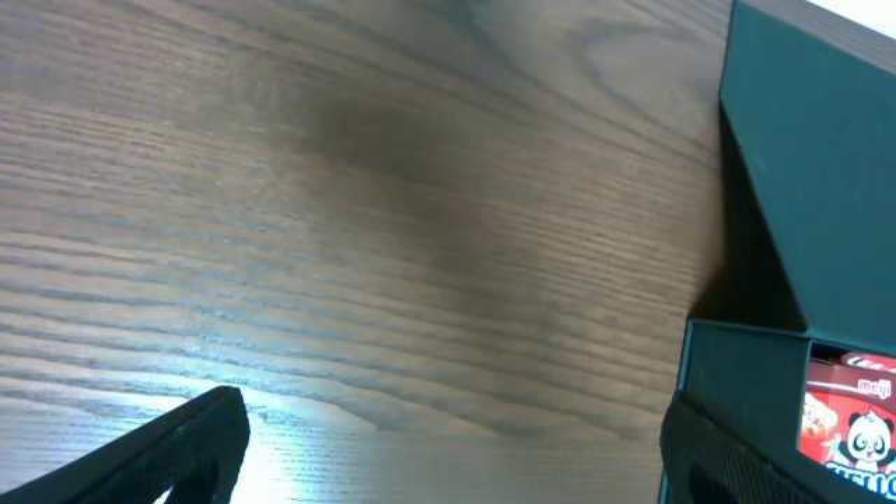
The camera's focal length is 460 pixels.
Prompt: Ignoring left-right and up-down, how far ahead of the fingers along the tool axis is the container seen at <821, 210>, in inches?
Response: 8.4 inches

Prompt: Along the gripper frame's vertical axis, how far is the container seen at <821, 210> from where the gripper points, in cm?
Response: 3.5 centimeters down

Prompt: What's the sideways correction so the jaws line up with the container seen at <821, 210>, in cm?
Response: 24.7 centimeters to the right

